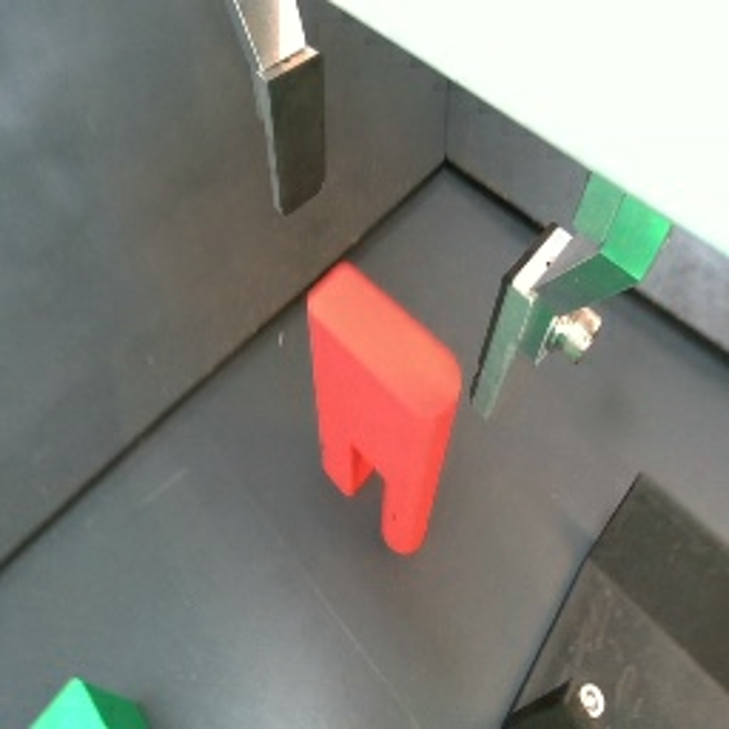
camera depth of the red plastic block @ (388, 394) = 16 cm
